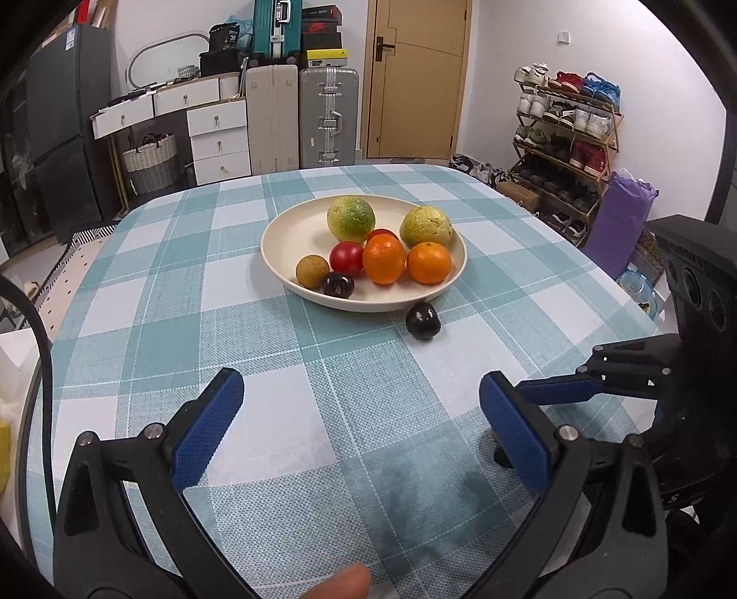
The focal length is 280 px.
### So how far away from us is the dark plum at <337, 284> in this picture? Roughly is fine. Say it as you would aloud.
Twenty-two centimetres.

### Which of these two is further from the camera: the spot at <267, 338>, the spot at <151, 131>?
The spot at <151, 131>.

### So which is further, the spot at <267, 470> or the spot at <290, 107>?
The spot at <290, 107>.

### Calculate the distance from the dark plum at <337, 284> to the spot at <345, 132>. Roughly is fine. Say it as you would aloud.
One hundred fifty-eight centimetres.

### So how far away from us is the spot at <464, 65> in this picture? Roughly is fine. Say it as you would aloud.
One hundred seventy-seven centimetres.

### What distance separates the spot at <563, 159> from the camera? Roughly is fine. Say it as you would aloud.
One hundred eighteen centimetres.

